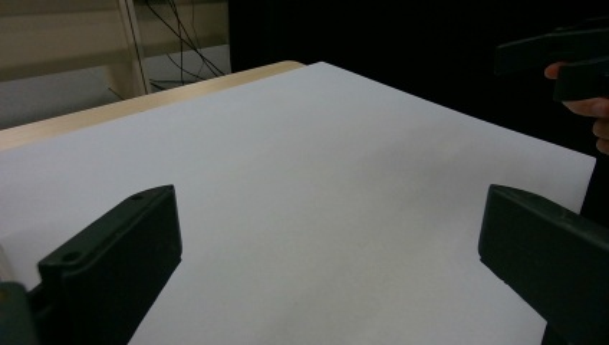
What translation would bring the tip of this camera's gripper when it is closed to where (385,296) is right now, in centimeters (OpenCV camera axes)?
(5.4, 9.1, 13.0)

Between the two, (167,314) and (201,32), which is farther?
(201,32)

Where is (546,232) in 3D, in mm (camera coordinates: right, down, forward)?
(54, 13, 69)

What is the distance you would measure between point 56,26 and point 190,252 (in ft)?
4.796

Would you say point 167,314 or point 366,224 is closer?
point 167,314

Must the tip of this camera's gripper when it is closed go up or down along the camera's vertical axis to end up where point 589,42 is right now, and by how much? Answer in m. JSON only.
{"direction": "up", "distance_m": 0.107}

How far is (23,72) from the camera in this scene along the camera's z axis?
123.2 centimetres

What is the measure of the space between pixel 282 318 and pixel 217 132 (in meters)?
0.271

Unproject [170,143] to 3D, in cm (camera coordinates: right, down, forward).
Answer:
(-16.7, -3.6, 39.0)

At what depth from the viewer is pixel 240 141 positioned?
40.6 centimetres

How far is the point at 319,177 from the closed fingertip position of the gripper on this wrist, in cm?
24.6

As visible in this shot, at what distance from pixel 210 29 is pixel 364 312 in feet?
5.522

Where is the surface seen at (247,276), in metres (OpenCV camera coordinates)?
(-0.044, 0.083, 0.247)

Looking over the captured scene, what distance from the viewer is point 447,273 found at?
26.5 cm

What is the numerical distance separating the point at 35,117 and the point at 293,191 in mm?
2060

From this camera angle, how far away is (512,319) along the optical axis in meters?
0.235

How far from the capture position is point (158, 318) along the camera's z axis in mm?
214

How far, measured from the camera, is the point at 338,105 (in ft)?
1.722

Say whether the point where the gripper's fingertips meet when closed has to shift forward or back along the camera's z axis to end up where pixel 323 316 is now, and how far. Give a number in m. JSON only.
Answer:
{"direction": "forward", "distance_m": 0.113}

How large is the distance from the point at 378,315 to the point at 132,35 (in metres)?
1.616

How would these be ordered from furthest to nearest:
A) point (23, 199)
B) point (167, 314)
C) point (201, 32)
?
point (201, 32) → point (23, 199) → point (167, 314)

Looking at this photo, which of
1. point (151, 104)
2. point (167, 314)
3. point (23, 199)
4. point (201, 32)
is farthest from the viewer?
point (201, 32)

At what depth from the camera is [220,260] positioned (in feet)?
0.840

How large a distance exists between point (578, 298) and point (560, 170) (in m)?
0.460

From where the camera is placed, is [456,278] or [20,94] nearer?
[456,278]

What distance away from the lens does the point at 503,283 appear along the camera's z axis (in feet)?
0.854

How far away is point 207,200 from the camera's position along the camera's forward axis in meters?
0.312
